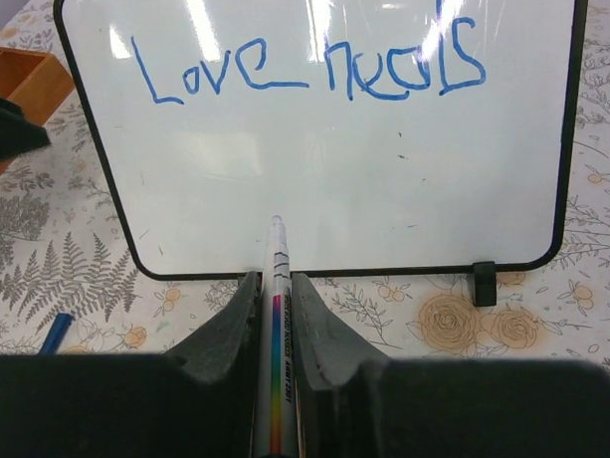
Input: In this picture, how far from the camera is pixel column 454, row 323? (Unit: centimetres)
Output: 29.9 cm
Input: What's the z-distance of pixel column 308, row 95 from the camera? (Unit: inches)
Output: 9.8 in
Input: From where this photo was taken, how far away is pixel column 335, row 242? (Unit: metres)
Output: 0.289 m
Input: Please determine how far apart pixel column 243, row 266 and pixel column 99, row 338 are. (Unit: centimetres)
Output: 14.0 cm
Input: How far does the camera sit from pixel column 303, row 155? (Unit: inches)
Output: 10.4 in
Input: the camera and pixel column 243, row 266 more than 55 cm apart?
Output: no
